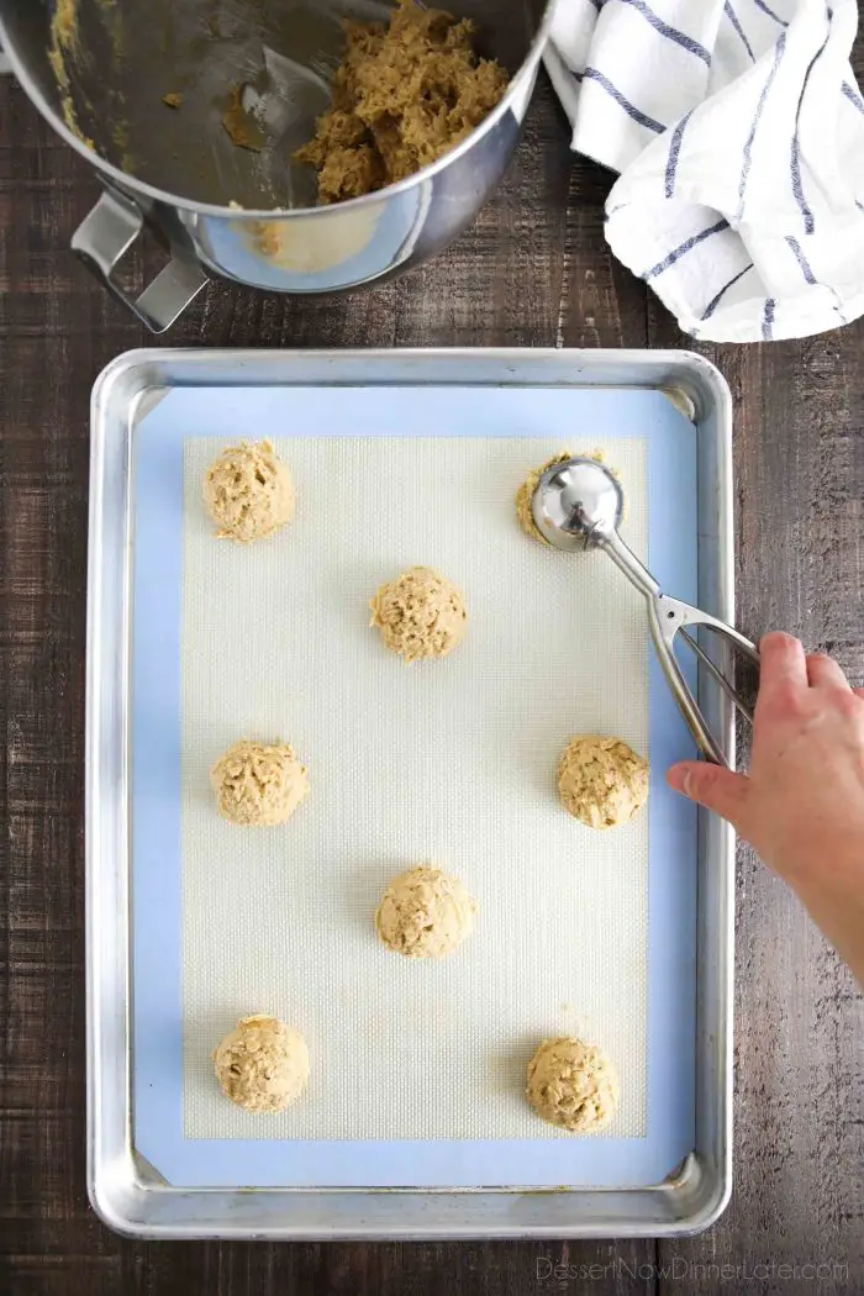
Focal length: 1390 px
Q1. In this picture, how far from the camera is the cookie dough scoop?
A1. 0.694 m

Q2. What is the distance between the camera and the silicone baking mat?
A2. 0.717 m

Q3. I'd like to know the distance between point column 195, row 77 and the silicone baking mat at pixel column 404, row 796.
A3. 0.365 m

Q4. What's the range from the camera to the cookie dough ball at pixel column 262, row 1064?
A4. 0.686 m

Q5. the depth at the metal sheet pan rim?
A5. 0.714 m

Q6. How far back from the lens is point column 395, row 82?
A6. 0.637 m

